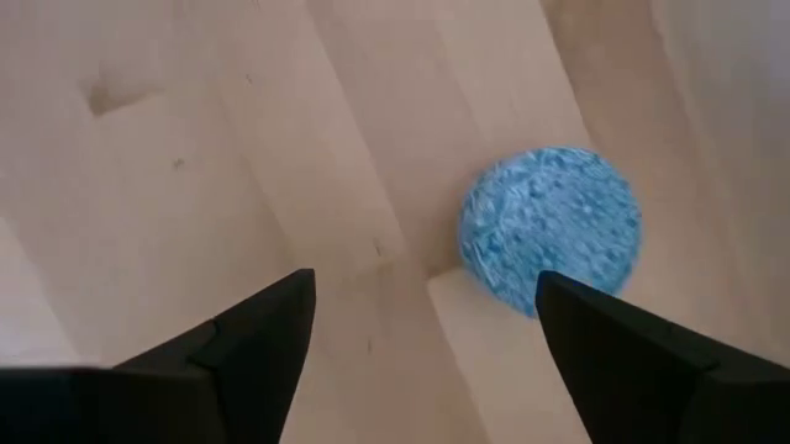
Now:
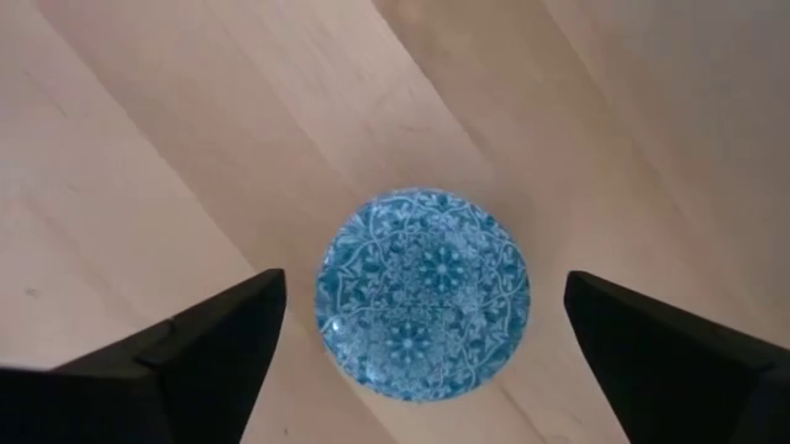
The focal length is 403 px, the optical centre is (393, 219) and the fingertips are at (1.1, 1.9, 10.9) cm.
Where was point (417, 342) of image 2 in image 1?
[555, 264]
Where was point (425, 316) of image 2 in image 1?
[565, 245]
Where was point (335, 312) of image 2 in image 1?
[496, 224]
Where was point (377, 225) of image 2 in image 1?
[547, 162]
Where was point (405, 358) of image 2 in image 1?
[541, 276]
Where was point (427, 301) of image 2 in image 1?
[570, 233]
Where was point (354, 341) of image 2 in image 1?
[506, 252]
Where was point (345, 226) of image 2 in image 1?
[518, 159]
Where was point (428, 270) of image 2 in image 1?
[578, 208]
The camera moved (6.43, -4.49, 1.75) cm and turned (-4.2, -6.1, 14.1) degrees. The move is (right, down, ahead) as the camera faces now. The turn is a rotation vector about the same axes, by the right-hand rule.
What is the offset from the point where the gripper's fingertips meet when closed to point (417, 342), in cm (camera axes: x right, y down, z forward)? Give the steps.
In image 1: (555, 264)
Lens distortion: small
With the camera's turn undone = (555, 264) rotated by (4.2, 6.1, -14.1) degrees = (609, 188)
Parallax in x = 609 − 417 = 192 px
Pixels from centre = 609 − 393 = 216 px
Depth = (focal length × move right − pixels from centre × move ahead) ÷ parallax = (403 × 6.43 − 216 × 1.75) ÷ 192 = (2591.29 − 378) ÷ 192 = 2213.29 ÷ 192 = 11.5 cm
Right of the camera = (x − centre x) × depth ÷ focal length = (417 − 393) × 11.5 ÷ 403 = 0.7 cm
Down from the camera = (y − centre y) × depth ÷ focal length = (342 − 219) × 11.5 ÷ 403 = 3.5 cm
From the fingertips = (right, down, depth) − fingertips = (0.7, 3.5, 11.5) − (1.1, 1.9, 10.9) = (-0.4, 1.6, 0.6) cm
Between the fingers? maybe
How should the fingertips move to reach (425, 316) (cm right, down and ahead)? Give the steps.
In image 1: (565, 245)
Lens distortion: small
With the camera's turn undone = (565, 245) rotated by (4.2, 6.1, -14.1) degrees = (616, 166)
Parallax in x = 616 − 425 = 191 px
Pixels from centre = 616 − 393 = 223 px
Depth = (focal length × move right − pixels from centre × move ahead) ÷ parallax = (403 × 6.43 − 223 × 1.75) ÷ 191 = (2591.29 − 390.25) ÷ 191 = 2201.04 ÷ 191 = 11.5 cm
Right of the camera = (x − centre x) × depth ÷ focal length = (425 − 393) × 11.5 ÷ 403 = 0.9 cm
Down from the camera = (y − centre y) × depth ÷ focal length = (316 − 219) × 11.5 ÷ 403 = 2.8 cm
From the fingertips = (right, down, depth) − fingertips = (0.9, 2.8, 11.5) − (1.1, 1.9, 10.9) = (-0.2, 0.9, 0.6) cm
Between the fingers? maybe
